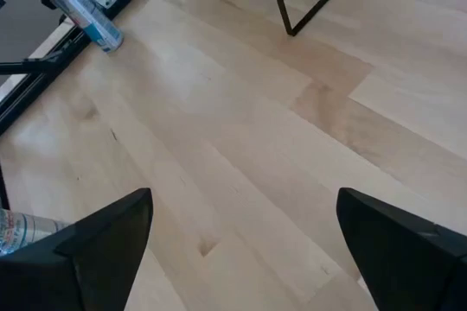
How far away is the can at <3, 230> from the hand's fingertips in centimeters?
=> 26.5
